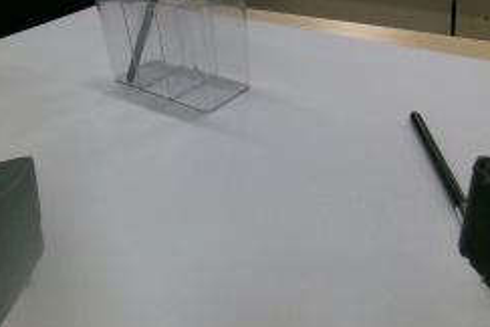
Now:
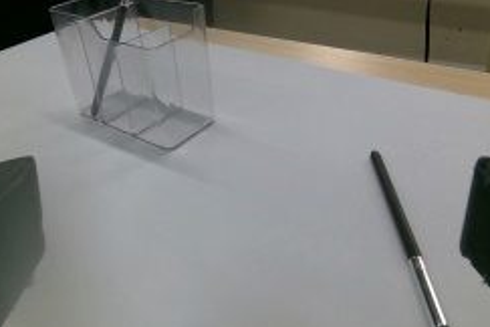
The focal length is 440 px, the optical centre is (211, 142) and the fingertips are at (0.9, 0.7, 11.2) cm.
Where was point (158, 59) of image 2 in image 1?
[196, 23]
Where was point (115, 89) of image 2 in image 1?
[152, 58]
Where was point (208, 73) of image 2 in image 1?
[246, 39]
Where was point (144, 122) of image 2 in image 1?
[180, 87]
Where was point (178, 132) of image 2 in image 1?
[215, 96]
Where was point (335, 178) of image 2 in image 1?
[375, 137]
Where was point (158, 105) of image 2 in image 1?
[194, 72]
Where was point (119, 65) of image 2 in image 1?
[159, 30]
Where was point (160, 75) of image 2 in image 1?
[197, 41]
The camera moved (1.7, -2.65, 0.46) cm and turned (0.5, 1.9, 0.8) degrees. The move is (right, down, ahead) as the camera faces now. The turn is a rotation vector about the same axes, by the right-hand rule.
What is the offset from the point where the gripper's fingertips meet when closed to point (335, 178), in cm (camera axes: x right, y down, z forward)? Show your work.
Match in image 1: (375, 137)
Lens distortion: small
Corrected for the turn = (375, 137) rotated by (-0.5, -1.9, -0.8) degrees = (359, 139)
Shift in y = 139 - 178 = -39 px
Pixels from centre = 139 - 142 = -3 px
Depth = (focal length × move down - pixels from centre × move ahead) / shift = (440 × (-2.65) - (-3) × 0.46) / (-39) = (-1166 - (-1.38)) / (-39) = -1164.62 / (-39) = 29.9 cm
Right of the camera = (x - centre x) × depth / focal length = (335 - 211) × 29.9 / 440 = 8.4 cm
Down from the camera = (y - centre y) × depth / focal length = (178 - 142) × 29.9 / 440 = 2.4 cm
Offset = (right, down, depth) - fingertips = (8.4, 2.4, 29.9) - (0.9, 0.7, 11.2) = (7.5, 1.7, 18.7) cm
Would the fingertips close on that exact spot? no
